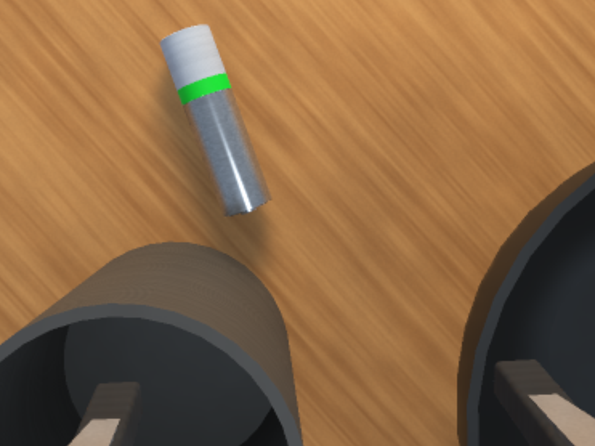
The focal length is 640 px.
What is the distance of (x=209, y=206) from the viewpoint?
9.16 inches

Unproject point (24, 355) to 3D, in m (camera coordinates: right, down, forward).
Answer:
(-0.077, 0.037, 0.181)

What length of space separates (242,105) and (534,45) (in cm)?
10.9

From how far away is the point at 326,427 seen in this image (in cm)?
24.5

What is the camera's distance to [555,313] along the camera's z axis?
241 mm

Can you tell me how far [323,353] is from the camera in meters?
0.242

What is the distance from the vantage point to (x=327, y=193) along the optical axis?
235 mm

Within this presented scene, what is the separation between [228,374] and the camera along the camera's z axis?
0.776 ft

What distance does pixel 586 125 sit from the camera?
0.778 ft

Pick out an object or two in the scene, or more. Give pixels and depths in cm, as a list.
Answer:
- mug (190, 397): 23.7 cm
- battery (215, 121): 21.1 cm

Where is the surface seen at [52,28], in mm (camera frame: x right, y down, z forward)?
(-89, -70, 222)

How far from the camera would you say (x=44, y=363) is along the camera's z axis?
209 millimetres
